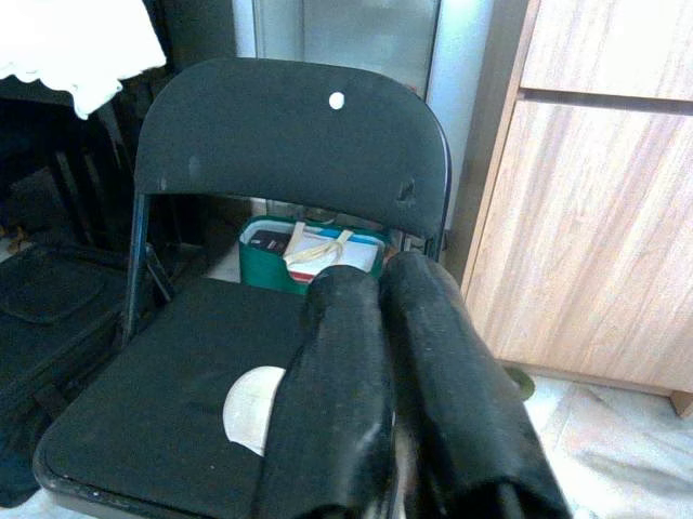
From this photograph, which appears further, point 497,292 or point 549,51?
point 497,292

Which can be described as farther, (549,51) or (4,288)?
(4,288)

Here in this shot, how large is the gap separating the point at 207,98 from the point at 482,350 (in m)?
0.606

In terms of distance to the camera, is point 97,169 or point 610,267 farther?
point 97,169

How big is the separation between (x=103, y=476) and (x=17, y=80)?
71.1 centimetres

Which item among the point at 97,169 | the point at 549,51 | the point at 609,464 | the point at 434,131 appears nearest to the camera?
the point at 434,131

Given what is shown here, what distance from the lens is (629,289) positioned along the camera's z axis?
861 millimetres

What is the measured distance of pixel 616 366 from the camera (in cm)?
98.1

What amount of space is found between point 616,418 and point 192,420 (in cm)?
96.1

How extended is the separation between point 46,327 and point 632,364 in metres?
1.236

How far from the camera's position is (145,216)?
0.634 metres

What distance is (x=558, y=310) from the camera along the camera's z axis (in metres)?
0.925

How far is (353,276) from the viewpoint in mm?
85

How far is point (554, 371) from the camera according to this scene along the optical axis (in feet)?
3.450

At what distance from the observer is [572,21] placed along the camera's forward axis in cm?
63.1

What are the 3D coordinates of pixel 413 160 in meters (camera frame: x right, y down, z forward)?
(0.077, -0.123, 0.545)

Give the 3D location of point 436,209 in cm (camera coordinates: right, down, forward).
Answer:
(10.7, -6.2, 54.5)

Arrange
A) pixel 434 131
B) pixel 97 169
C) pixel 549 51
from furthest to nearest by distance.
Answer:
1. pixel 97 169
2. pixel 549 51
3. pixel 434 131

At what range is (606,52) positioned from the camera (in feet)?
2.114

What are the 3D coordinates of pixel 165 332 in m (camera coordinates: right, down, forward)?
(-0.268, 0.105, 0.637)

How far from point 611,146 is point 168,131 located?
685 millimetres

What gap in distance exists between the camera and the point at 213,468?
47.3 centimetres

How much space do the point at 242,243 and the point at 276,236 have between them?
0.114 metres
